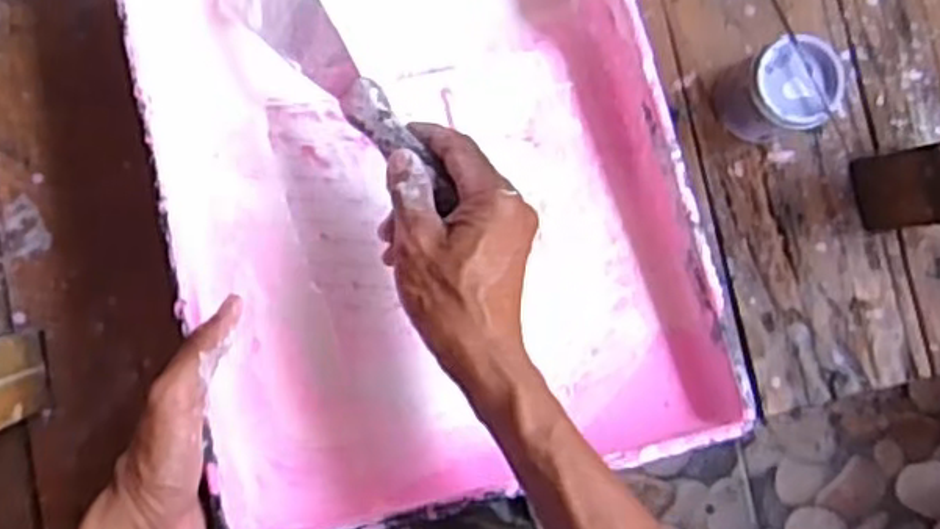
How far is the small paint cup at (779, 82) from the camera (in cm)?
60.5
